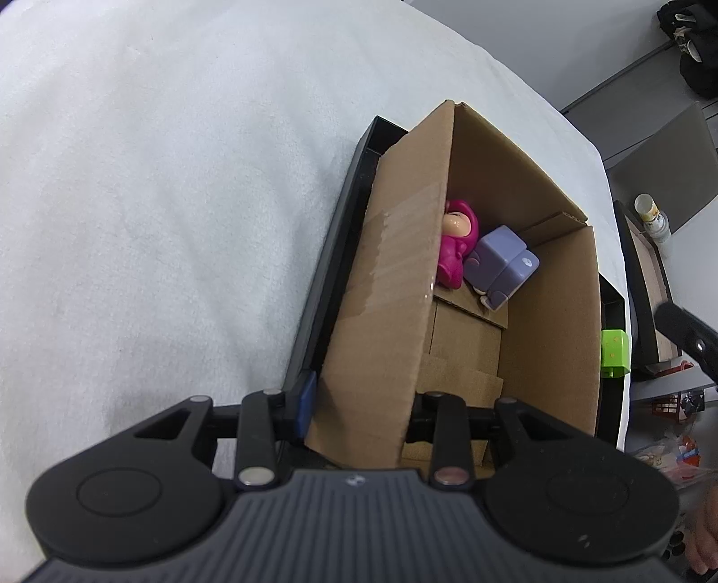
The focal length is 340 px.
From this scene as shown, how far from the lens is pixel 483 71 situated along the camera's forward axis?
395 mm

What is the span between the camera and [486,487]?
0.05m

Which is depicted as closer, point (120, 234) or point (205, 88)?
point (120, 234)

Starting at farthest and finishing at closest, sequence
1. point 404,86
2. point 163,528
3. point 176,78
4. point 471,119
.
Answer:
point 404,86 → point 176,78 → point 471,119 → point 163,528

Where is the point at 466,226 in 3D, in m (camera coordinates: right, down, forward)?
(0.077, -0.051, 0.216)

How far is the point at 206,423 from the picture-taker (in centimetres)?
8.1

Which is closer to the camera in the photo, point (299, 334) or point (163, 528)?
point (163, 528)

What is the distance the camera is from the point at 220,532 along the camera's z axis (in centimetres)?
4.2

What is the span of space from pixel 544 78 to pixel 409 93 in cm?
140.0

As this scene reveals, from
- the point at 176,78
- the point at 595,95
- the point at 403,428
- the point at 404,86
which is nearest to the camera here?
the point at 403,428

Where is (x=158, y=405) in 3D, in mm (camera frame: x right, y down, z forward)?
(-105, 56, 152)

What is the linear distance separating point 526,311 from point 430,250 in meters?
0.16

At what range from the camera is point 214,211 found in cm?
19.0

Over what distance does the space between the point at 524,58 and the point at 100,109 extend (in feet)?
5.27

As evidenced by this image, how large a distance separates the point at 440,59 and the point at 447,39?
0.279 ft

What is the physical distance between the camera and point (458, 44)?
1.291ft

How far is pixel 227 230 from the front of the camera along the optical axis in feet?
0.63

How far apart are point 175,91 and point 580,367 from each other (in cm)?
35.3

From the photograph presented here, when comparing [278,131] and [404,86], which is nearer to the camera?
[278,131]

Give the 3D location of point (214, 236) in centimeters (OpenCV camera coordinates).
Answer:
(-8.3, -3.9, 18.7)

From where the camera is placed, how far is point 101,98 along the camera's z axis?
16.6 centimetres

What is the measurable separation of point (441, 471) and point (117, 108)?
0.28 meters

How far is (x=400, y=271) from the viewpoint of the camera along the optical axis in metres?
0.13
